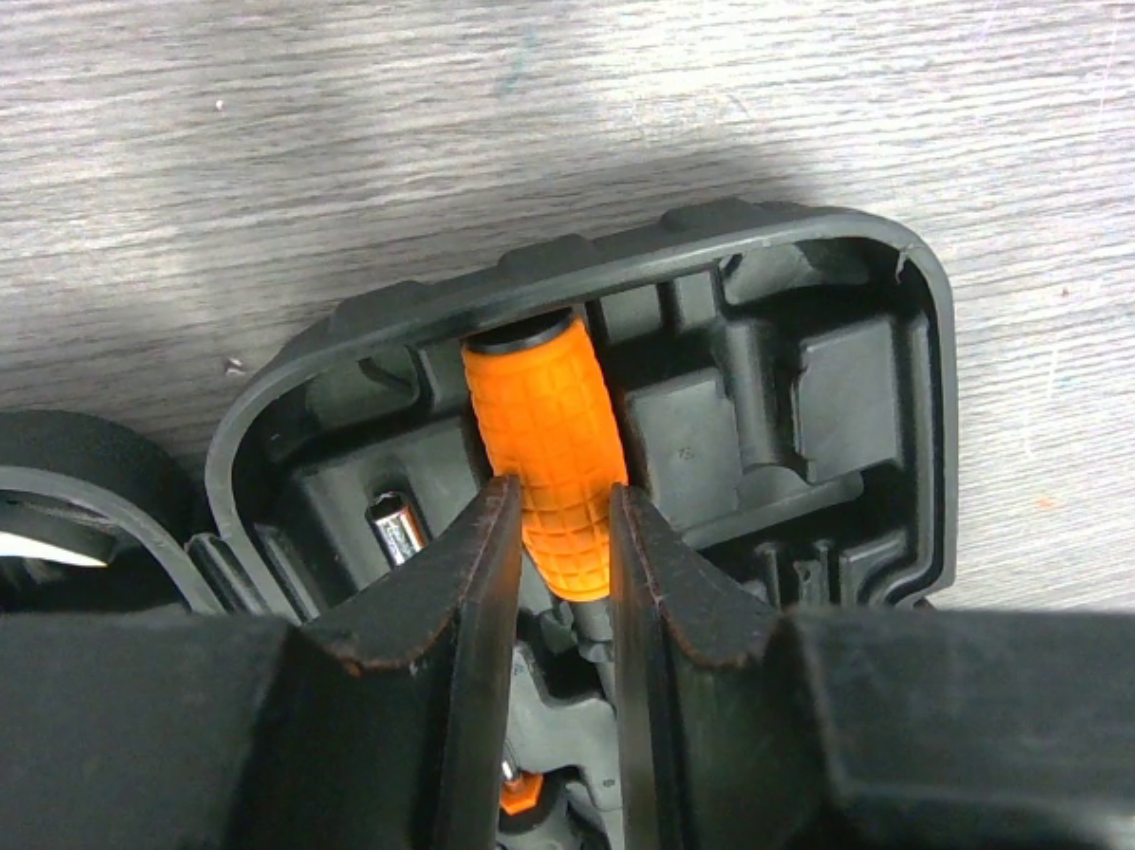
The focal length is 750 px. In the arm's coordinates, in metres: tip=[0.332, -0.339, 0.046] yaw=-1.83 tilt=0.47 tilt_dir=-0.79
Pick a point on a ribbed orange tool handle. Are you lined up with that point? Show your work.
Ribbed orange tool handle: at (543, 410)
Going straight down, the gripper lands at: (560, 493)
Error right in the image: about -0.004 m
Error up in the image: about 0.020 m
Image right, in the arm's axes = (cos(yaw), sin(yaw)) = (cos(-1.83), sin(-1.83)) = (-0.256, -0.967)
Image up, in the arm's axes = (-sin(yaw), cos(yaw)) = (0.967, -0.256)
Move = error right * image right + error up * image up = -0.004 * (-0.256, -0.967) + 0.020 * (0.967, -0.256) = (0.020, -0.001) m
Goal = tip + move = (0.332, -0.339) + (0.020, -0.001) = (0.352, -0.340) m
Length of the move = sqrt(0.020^2 + (-0.001)^2) = 0.02002 m
Lined up (within 0.02 m)? 0.02002 >= 0.02, so no
